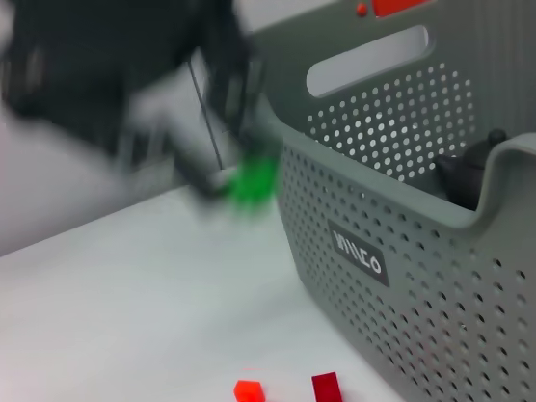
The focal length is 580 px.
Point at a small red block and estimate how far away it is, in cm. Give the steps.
Pixel: (249, 392)
Edges: (235, 396), (263, 396)
Apparent span = 263 - 235 = 28 px
Real span ≈ 1.8 cm
Distance = focal length * real span / apparent span = 580 * 1.8 / 28 = 37.3 cm
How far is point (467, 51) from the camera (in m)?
0.479
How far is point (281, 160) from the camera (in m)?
0.358
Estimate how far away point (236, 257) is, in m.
0.536
